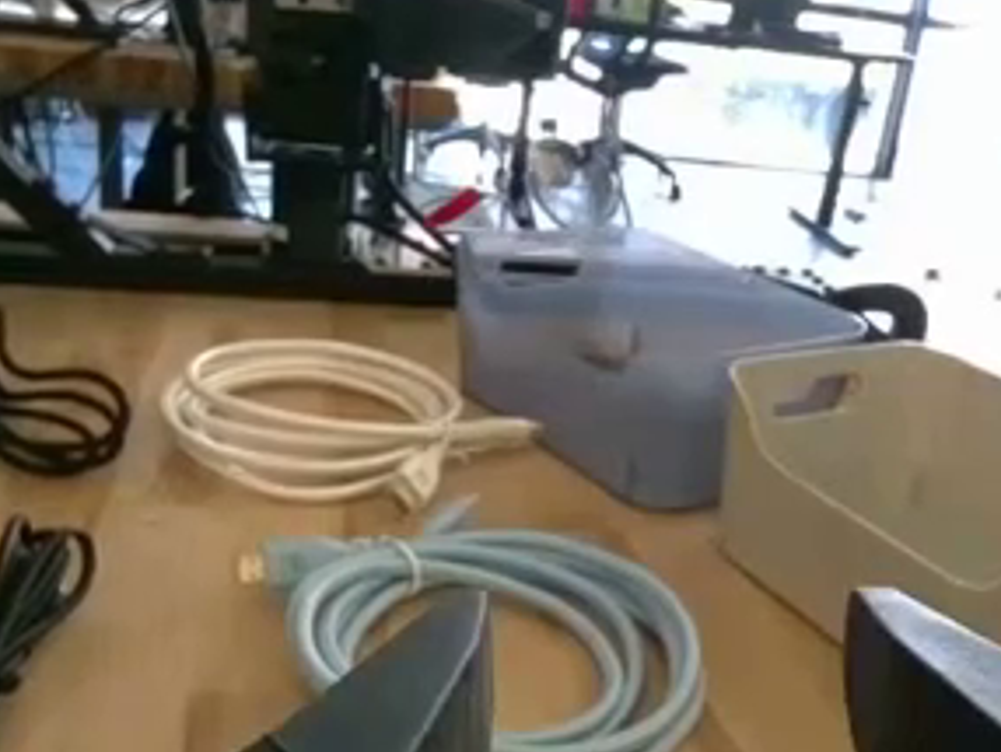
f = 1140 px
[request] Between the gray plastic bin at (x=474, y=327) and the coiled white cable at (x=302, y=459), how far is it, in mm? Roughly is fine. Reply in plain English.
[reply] Around 136 mm.
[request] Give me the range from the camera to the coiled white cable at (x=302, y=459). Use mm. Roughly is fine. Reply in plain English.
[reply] 515 mm or so.
